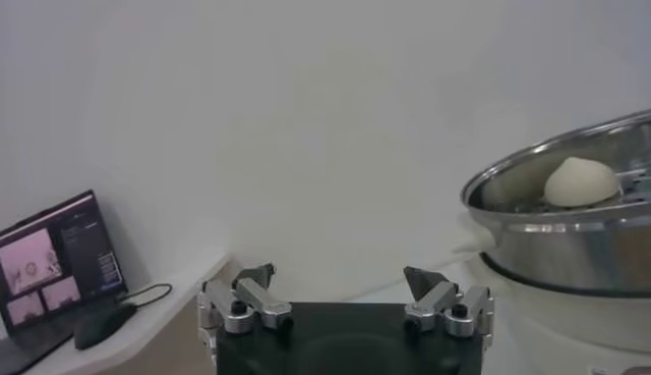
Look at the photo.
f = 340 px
[INFO] range to the point at column 336, row 130: 70.2 cm
[INFO] the point at column 162, row 143 range from camera: 75.7 cm
[INFO] depth to the point at column 203, row 228: 77.7 cm
[INFO] the point at column 202, row 352 depth estimate: 83.1 cm
[INFO] the point at column 578, row 27 depth estimate: 59.5 cm
